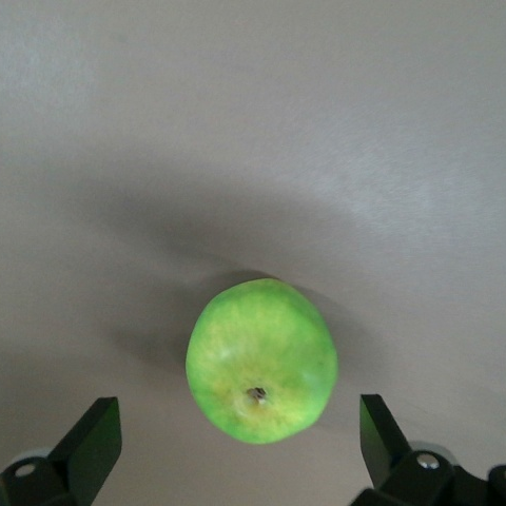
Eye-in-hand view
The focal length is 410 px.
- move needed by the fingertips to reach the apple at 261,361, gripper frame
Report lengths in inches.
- Right: 0.3 inches; up: 0.4 inches; forward: 0.7 inches
